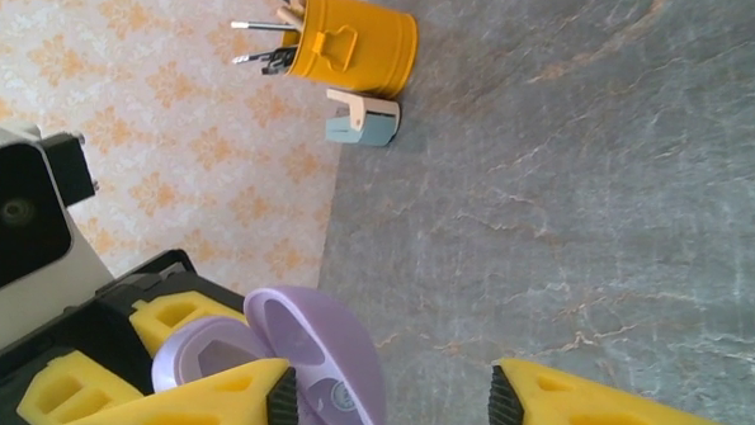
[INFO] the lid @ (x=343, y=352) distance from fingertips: 24 mm.
